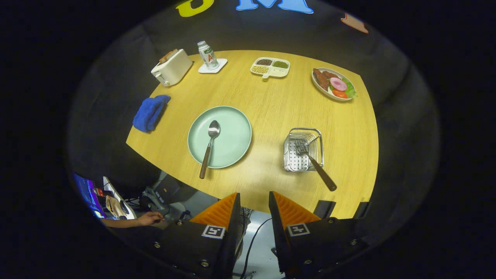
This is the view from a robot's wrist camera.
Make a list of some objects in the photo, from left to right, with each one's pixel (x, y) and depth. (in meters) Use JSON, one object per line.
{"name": "blue towel", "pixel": [150, 111], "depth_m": 0.387}
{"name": "white toaster", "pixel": [169, 73], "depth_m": 0.421}
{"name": "white square coaster", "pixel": [203, 69], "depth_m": 0.507}
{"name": "spoon with brown handle", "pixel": [214, 129], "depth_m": 0.379}
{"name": "light green plate", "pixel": [233, 140], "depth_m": 0.367}
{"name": "white plate of food", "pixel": [266, 67], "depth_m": 0.443}
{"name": "white divided tray", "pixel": [272, 71], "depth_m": 0.430}
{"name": "fork with brown handle", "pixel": [301, 148], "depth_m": 0.330}
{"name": "metal wire basket", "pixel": [312, 138], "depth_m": 0.333}
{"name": "white plate of food", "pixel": [330, 82], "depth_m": 0.365}

